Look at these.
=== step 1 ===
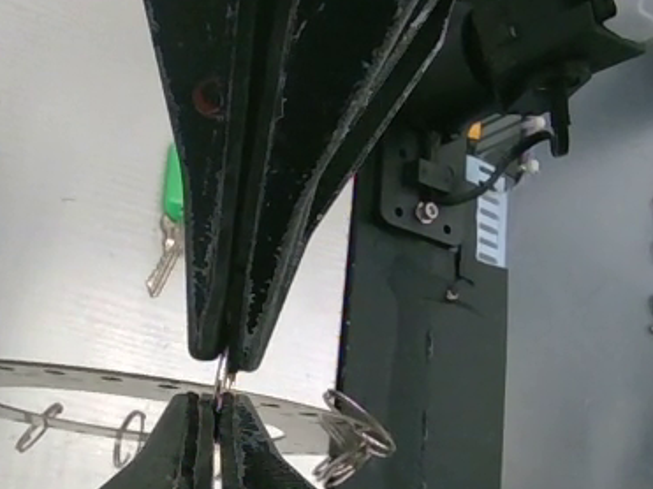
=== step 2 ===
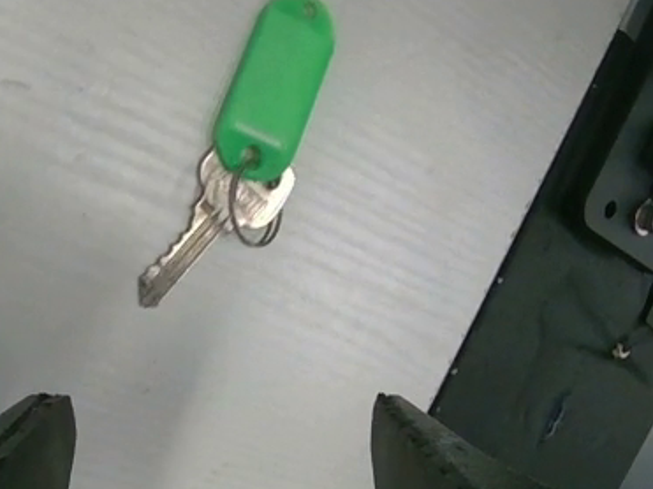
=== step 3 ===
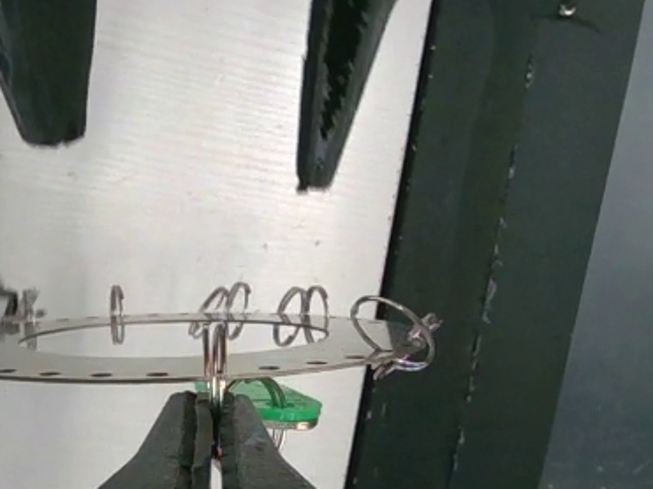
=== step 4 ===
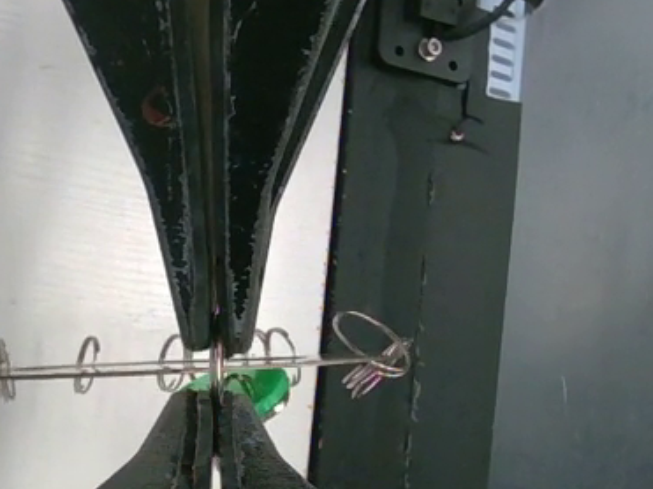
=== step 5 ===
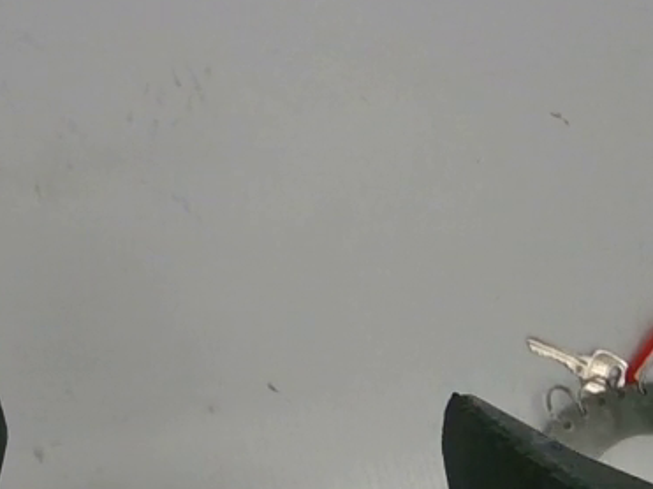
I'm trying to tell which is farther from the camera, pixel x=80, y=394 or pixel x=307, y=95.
pixel x=307, y=95
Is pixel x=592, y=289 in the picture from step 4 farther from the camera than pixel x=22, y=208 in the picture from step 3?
yes
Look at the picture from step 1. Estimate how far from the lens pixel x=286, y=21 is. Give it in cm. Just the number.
10.5
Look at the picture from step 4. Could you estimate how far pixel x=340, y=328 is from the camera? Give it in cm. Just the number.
44.8
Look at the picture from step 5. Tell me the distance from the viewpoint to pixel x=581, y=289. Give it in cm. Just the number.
44.1
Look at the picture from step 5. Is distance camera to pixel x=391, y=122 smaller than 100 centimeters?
yes
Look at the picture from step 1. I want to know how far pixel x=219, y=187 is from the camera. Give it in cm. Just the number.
11.9
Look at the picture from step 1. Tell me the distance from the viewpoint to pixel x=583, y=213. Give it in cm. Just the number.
60.8
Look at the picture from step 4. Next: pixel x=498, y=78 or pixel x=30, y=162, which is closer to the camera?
pixel x=30, y=162
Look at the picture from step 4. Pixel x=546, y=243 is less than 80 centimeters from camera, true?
yes
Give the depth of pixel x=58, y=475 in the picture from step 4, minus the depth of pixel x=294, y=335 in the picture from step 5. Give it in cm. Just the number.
-6.9
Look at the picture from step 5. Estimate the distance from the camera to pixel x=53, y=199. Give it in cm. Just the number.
45.7
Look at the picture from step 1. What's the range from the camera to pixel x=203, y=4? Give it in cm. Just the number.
10.5
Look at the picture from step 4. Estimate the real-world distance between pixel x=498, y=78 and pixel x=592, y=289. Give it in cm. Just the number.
16.0
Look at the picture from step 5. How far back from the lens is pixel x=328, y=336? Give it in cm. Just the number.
42.8
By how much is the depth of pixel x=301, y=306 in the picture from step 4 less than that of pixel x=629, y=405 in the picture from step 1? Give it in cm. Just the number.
15.2
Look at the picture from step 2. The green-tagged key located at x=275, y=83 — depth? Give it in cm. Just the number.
20.1
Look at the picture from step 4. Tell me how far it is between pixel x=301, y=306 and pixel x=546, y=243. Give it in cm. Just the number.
19.1
